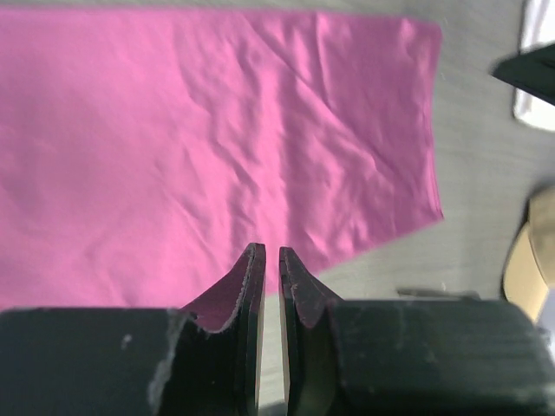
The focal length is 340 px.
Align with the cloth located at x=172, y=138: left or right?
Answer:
Left
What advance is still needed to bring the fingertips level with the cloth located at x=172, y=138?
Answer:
125 mm
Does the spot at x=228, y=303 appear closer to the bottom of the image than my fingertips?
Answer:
Yes
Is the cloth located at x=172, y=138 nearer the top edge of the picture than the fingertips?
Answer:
Yes
